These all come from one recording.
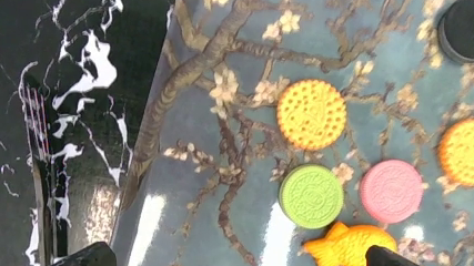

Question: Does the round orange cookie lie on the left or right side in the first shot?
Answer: Right

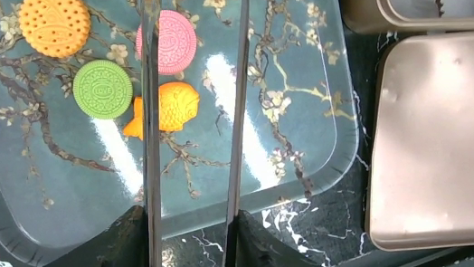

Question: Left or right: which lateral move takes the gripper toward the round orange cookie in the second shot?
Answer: Left

